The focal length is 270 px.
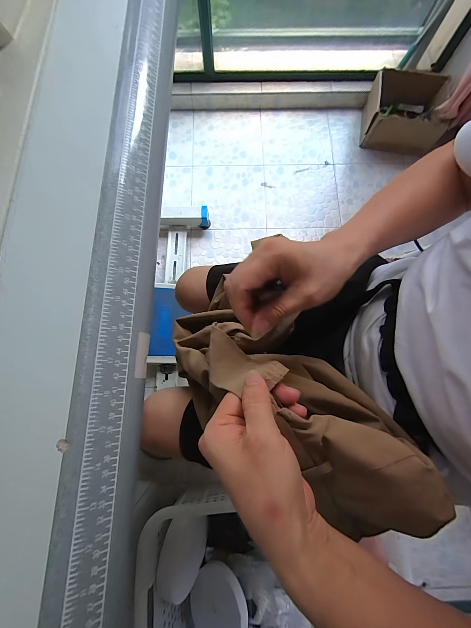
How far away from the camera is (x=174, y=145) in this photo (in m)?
1.10

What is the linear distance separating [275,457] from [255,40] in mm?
1427

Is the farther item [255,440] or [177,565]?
[177,565]

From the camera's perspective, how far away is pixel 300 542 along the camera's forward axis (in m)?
0.17

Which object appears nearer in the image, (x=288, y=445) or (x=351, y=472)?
(x=288, y=445)

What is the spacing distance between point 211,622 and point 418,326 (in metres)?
0.85

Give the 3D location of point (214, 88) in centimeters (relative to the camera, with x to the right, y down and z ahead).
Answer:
(-9.0, -94.4, 111.3)

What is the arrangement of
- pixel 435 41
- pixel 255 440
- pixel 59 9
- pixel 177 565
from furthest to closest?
pixel 435 41
pixel 177 565
pixel 59 9
pixel 255 440

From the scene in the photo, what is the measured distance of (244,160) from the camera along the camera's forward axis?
1098mm

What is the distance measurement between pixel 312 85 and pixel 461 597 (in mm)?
1793

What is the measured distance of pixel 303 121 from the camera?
116.1 centimetres

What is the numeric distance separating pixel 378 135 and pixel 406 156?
16.6cm

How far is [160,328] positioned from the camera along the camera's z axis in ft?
2.77

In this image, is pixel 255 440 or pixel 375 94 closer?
pixel 255 440

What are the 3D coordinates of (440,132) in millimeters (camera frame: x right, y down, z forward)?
(781, -694, 1014)

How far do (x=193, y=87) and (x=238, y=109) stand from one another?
20.3 cm

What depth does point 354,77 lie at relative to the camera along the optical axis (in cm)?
111.1

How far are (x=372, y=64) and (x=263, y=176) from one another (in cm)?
75.4

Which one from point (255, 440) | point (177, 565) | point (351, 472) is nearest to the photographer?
point (255, 440)

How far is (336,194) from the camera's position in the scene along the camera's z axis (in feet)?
3.49

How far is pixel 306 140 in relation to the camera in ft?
3.71

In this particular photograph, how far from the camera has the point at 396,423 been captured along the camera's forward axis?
29.4cm

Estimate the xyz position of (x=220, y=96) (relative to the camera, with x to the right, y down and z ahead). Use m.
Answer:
(-0.062, -0.911, 1.114)
